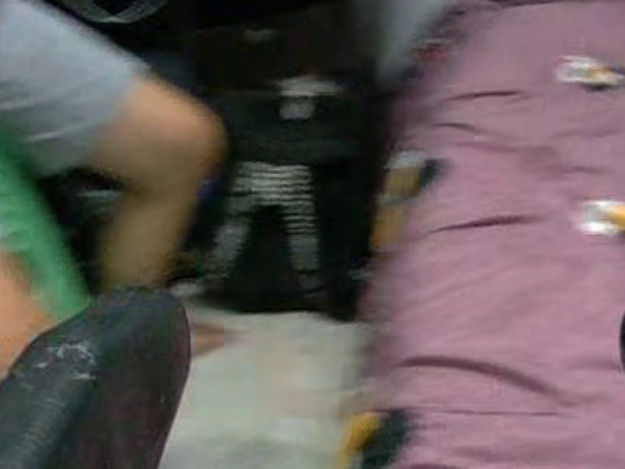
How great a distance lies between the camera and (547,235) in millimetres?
738

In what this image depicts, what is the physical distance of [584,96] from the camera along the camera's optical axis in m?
1.044

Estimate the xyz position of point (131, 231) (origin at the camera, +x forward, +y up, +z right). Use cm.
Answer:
(95.4, 0.1, -23.7)

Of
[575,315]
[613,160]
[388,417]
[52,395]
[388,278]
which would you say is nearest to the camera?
[52,395]

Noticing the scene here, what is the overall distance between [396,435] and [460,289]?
18.9 cm

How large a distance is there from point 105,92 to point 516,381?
0.616m

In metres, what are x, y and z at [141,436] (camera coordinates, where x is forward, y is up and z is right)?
(0.084, -0.024, -0.020)

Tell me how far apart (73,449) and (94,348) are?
0.012 m

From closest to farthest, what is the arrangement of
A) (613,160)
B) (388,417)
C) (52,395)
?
(52,395), (388,417), (613,160)

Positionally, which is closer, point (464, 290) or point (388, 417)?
point (388, 417)

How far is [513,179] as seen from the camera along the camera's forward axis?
0.838 meters

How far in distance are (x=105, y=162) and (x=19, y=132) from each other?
0.335 feet

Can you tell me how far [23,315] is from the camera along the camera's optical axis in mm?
680

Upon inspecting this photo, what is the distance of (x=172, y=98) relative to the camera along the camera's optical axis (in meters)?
0.922

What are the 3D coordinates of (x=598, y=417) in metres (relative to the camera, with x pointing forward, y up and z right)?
(0.496, -0.134, 0.209)

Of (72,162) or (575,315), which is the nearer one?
(575,315)

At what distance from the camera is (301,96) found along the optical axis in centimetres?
114.8

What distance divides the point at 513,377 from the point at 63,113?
630mm

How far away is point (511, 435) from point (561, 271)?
24.1cm

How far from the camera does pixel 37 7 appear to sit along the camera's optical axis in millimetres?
898

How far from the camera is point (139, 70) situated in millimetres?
925

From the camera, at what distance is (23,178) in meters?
0.937

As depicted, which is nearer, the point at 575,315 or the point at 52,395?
the point at 52,395
